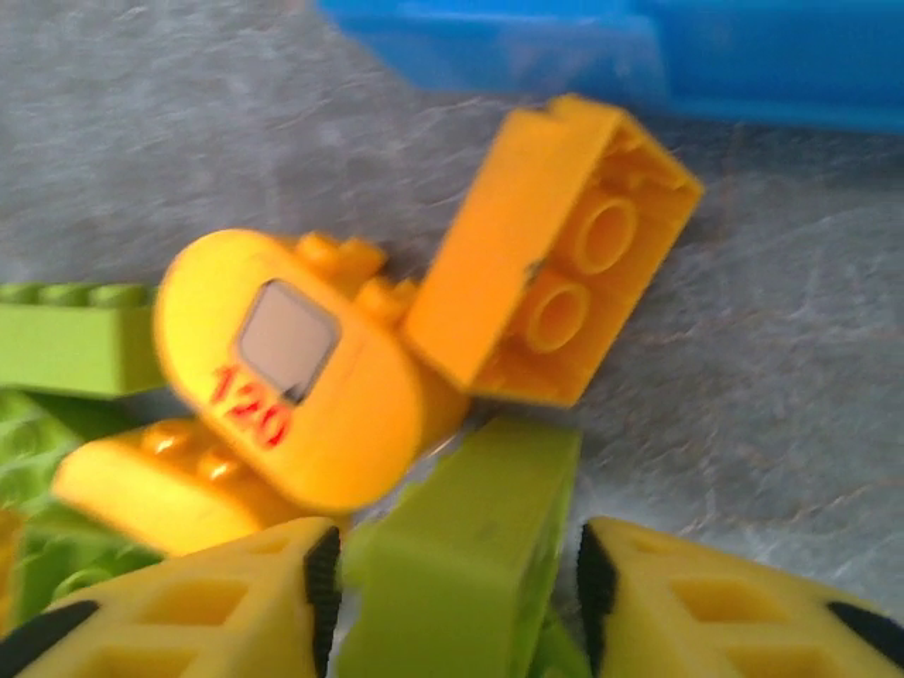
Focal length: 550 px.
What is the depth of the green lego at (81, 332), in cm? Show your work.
Actual span ≈ 2.6 cm
Edges: (81, 284), (81, 394)
Apparent span = 394 - 284 = 110 px
Depth = focal length · actual span / apparent span = 550 · 2.6 / 110 = 13.0 cm
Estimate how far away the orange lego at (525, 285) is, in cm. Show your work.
Actual span ≈ 4.8 cm
Edges: (462, 390), (629, 116)
Apparent span = √((629 - 462)² + (390 - 116)²) = 321 px
Depth = focal length · actual span / apparent span = 550 · 4.8 / 321 = 8.2 cm
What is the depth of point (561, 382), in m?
0.106
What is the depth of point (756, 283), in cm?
10.6
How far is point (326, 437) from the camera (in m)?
0.103
